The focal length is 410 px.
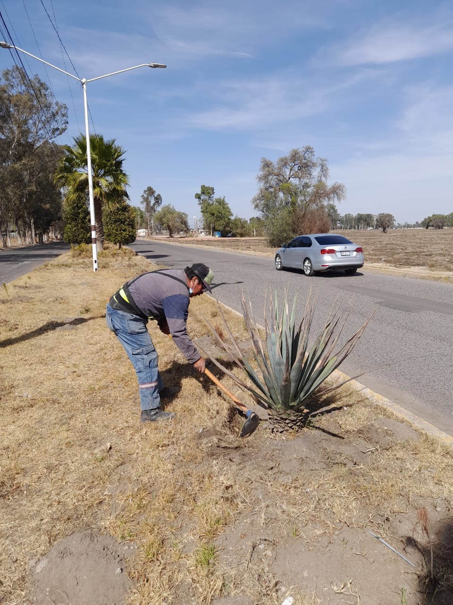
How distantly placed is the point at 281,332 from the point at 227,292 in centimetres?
763

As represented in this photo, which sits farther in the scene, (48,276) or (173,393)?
(48,276)

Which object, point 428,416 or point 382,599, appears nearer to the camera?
point 382,599

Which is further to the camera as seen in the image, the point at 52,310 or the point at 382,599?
the point at 52,310

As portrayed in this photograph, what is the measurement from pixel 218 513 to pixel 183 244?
45.4m

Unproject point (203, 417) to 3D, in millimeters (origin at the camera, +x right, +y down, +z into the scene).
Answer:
(-204, 1004, 3623)

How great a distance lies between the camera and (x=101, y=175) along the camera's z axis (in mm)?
21031

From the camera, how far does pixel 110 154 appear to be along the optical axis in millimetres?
20734

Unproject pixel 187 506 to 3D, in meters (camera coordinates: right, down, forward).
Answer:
(-0.23, 1.23, 2.49)

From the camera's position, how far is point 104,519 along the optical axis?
7.93ft

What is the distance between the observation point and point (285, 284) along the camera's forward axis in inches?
470

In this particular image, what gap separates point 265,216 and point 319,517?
39.7 meters

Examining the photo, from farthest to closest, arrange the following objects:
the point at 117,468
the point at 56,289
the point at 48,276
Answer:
the point at 48,276 > the point at 56,289 > the point at 117,468

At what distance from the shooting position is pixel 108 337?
21.3 ft

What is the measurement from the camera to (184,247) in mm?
39031

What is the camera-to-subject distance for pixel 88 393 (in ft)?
14.1

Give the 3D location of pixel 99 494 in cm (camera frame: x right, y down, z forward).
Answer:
(-80, 122, 263)

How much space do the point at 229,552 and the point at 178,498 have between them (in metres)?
0.52

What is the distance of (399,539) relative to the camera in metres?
2.21

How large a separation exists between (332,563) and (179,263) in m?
18.8

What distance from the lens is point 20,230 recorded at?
5572 centimetres

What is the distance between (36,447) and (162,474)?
1115 millimetres

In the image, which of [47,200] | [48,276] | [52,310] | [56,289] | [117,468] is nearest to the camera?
[117,468]
